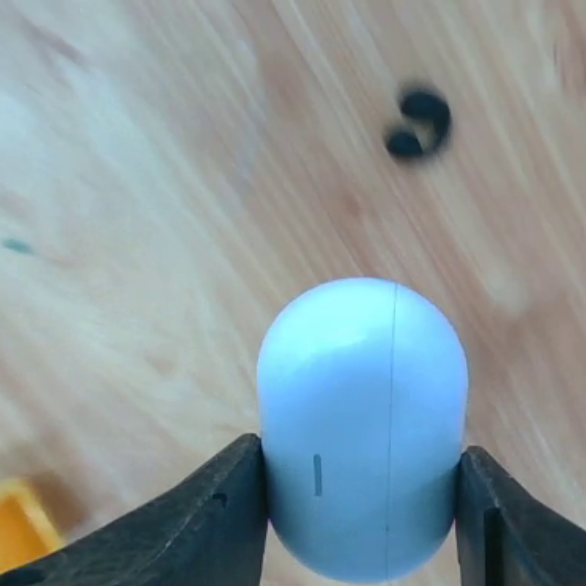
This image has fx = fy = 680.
Quick check: the charging case wider than 75 mm?
A: Yes
B: No
Answer: B: No
